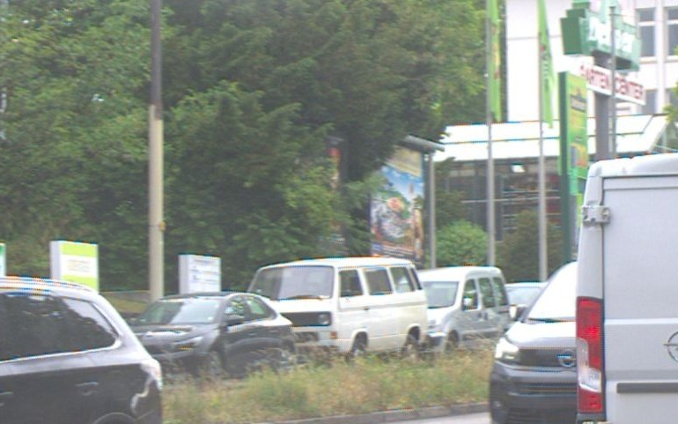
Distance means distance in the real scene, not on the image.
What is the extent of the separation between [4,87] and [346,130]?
34.0ft

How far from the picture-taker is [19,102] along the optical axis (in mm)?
52673

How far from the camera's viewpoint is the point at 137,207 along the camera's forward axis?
6031 centimetres

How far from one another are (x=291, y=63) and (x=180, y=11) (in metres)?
2.43

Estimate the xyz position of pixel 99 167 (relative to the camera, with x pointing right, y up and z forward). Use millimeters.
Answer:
(-4791, 888, 60310)

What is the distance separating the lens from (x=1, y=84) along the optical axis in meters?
50.6

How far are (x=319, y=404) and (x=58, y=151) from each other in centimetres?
1784

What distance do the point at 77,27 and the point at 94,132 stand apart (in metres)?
1.85

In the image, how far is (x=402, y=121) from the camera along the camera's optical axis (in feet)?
209

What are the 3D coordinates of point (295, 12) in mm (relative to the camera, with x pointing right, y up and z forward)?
(-879, 3943, 60384)

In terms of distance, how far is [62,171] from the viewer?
199 feet

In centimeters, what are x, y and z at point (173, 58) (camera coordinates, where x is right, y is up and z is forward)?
(-301, 276, 5476)

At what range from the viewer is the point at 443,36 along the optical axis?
6533 cm

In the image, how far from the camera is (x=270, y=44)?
59781 millimetres

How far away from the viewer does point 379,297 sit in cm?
4943

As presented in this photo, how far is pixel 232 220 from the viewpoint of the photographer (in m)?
59.2

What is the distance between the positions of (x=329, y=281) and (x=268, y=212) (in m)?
6.95

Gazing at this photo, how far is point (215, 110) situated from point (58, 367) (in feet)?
134
